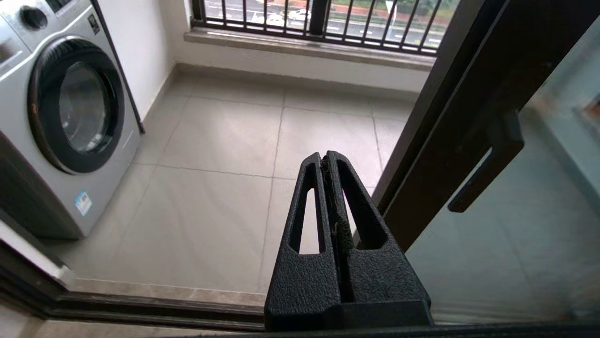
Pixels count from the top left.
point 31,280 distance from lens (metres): 0.9
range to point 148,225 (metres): 1.3
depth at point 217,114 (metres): 1.8
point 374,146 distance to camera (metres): 1.8
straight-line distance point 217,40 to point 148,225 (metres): 1.2
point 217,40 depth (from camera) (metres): 1.9
